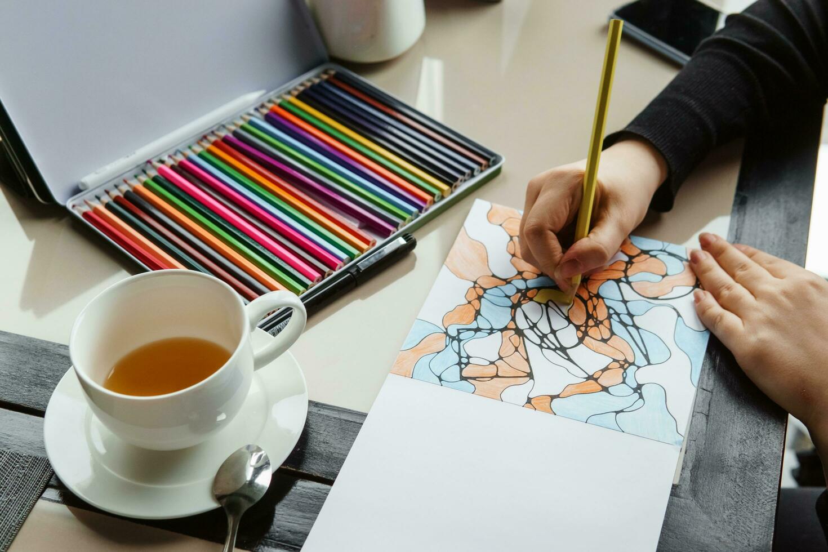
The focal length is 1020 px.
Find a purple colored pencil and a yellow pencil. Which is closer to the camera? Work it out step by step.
Purple colored pencil: at (313, 187), depth ≈ 70.2 cm
Yellow pencil: at (592, 155), depth ≈ 61.0 cm
Comparison: 61.0 < 70.2
Answer: yellow pencil
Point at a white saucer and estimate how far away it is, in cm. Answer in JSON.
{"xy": [172, 468], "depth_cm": 55.1}
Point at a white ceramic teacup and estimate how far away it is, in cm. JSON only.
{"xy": [172, 319], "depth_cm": 57.5}
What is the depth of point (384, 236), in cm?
68.1
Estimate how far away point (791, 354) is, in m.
0.605
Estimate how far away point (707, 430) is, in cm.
58.1
